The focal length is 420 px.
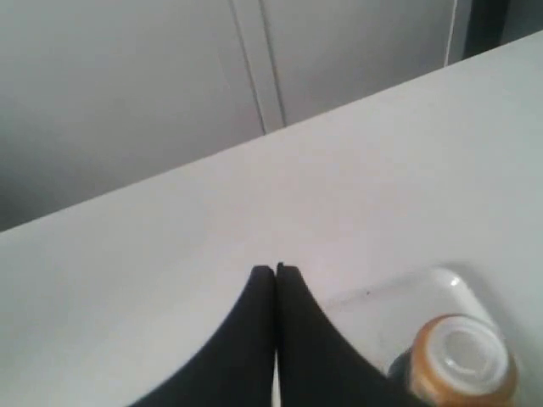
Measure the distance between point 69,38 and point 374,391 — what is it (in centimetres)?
93.8

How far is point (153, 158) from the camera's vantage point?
3.619 feet

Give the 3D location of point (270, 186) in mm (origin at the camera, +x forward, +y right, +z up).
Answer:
(589, 0, -3)

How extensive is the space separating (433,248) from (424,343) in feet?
1.030

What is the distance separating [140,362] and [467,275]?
14.13 inches

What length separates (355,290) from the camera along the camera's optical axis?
0.458 metres

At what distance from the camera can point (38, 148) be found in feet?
3.221

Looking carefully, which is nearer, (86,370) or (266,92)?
(86,370)

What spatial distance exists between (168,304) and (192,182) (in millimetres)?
195

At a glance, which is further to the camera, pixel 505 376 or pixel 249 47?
pixel 249 47

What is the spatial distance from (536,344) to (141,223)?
1.560 ft

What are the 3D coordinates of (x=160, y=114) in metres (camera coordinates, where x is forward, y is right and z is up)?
(1.025, -0.268, 0.171)

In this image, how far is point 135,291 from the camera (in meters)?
0.509

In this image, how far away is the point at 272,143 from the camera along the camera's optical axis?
0.650 m

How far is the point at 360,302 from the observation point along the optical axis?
0.448 m

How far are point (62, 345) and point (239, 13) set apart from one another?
2.425 ft

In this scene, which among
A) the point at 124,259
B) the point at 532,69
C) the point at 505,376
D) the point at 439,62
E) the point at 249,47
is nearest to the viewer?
the point at 505,376

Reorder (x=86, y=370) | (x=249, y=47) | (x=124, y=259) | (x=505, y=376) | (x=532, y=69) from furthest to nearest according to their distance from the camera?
(x=249, y=47) > (x=532, y=69) > (x=124, y=259) > (x=86, y=370) > (x=505, y=376)

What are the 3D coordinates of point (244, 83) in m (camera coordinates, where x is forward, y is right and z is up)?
(1.048, -0.064, 0.254)

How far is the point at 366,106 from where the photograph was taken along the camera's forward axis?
2.229ft

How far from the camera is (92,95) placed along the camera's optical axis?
3.071 ft

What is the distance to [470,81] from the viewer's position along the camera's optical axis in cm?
67.5

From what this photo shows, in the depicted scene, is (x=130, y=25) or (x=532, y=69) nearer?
(x=532, y=69)
